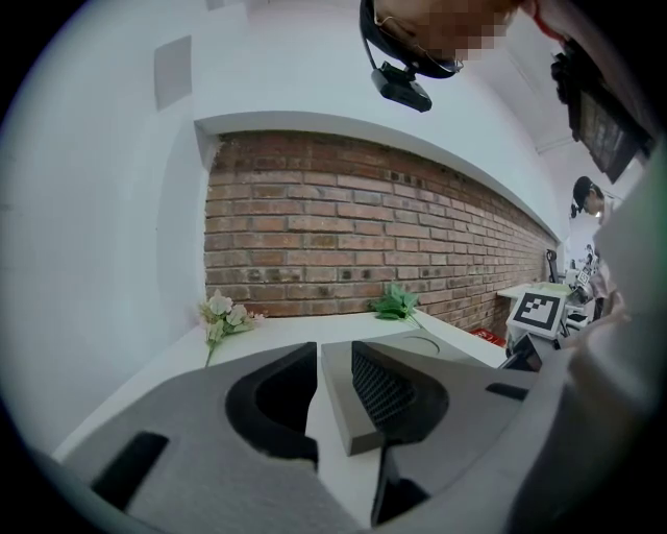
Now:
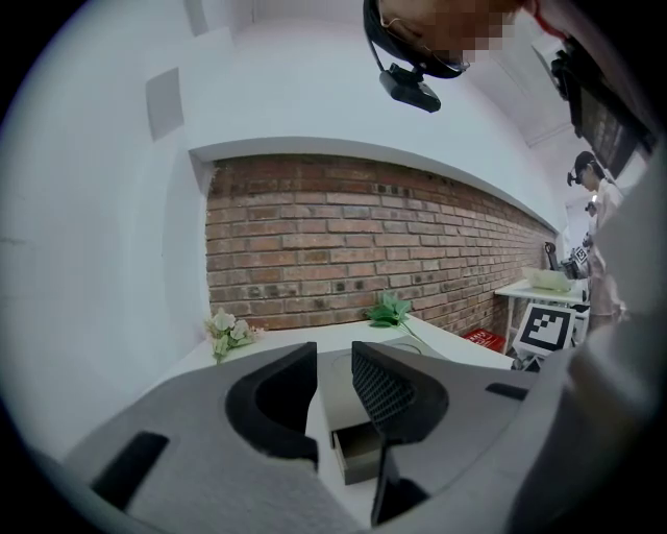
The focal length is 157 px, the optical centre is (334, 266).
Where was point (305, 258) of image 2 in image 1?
[312, 241]
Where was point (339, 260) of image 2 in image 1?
[347, 246]
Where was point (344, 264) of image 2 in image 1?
[352, 251]
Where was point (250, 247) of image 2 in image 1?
[253, 227]
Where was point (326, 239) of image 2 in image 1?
[335, 223]
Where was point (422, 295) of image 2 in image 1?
[428, 290]
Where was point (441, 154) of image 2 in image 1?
[456, 148]
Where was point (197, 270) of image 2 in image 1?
[194, 249]
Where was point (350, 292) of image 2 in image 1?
[357, 281]
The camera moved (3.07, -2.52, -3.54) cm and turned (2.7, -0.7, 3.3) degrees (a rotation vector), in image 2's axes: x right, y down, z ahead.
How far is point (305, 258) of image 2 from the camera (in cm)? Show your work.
Same point in image 1: (312, 241)
Lens distortion: small
Corrected for the turn = (312, 241) rotated by (-2.7, 0.7, -3.3) degrees = (313, 250)
Parallax in x = 313 - 305 = 8 px, too small to triangulate
Estimated depth ≈ 57.9 cm
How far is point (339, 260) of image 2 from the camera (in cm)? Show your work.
Same point in image 1: (347, 246)
Lens distortion: small
Corrected for the turn = (347, 246) rotated by (-2.7, 0.7, -3.3) degrees = (348, 253)
Parallax in x = 348 - 339 = 9 px, too small to triangulate
Estimated depth ≈ 60.5 cm
